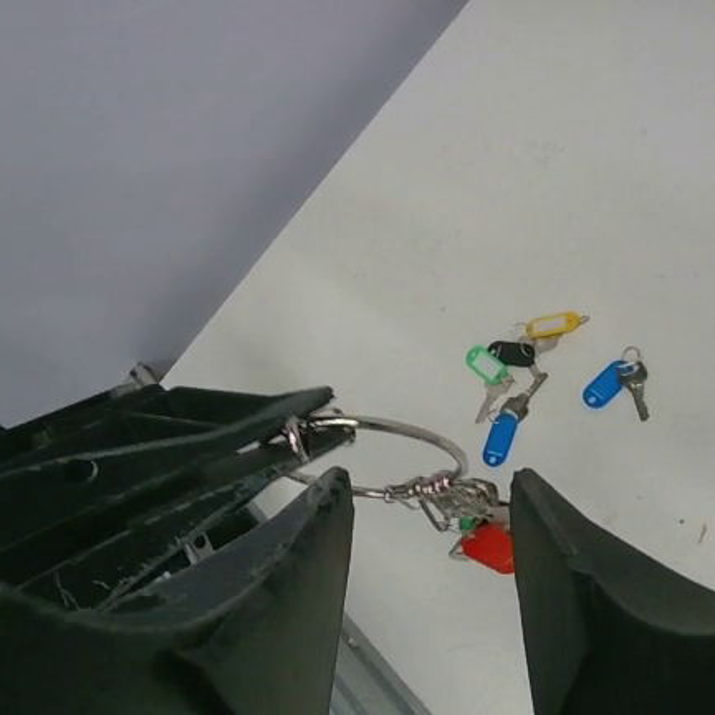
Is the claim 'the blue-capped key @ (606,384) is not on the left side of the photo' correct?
Yes.
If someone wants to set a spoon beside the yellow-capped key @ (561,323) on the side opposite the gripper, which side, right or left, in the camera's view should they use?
Right.
